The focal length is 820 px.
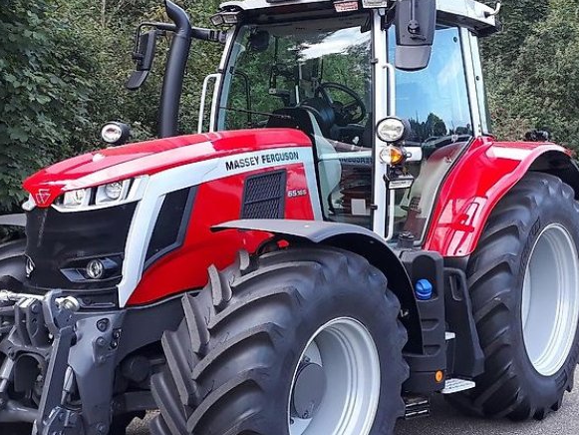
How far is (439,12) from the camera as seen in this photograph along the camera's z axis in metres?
4.94

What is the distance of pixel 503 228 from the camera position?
478 cm

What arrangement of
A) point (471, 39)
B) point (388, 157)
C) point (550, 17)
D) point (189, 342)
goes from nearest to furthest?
point (189, 342), point (388, 157), point (471, 39), point (550, 17)

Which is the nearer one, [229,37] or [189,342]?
[189,342]

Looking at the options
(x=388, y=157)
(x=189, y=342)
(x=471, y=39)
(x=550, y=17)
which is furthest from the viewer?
(x=550, y=17)

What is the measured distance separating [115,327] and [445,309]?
1887 mm

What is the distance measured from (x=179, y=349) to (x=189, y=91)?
283 inches

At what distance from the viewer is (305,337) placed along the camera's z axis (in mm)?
3305

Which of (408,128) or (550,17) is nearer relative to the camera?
(408,128)

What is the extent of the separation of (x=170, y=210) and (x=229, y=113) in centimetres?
149

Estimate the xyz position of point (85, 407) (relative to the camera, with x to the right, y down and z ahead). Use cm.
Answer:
(-81, 76, 323)

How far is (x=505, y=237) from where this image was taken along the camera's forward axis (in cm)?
476

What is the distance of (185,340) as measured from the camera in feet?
10.6

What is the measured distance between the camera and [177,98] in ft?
15.4

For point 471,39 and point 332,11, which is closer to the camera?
point 332,11

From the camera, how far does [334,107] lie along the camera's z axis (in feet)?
15.3

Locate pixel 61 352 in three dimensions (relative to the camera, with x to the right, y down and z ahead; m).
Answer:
(-0.90, 0.53, 3.18)

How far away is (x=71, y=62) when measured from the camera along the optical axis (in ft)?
28.6

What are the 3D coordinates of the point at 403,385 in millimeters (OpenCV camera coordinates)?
(566, 838, 4106)

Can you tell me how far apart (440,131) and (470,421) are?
5.81 feet

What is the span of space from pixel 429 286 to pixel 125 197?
1659 mm

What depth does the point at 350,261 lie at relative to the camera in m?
3.60

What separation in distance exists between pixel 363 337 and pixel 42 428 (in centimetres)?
143
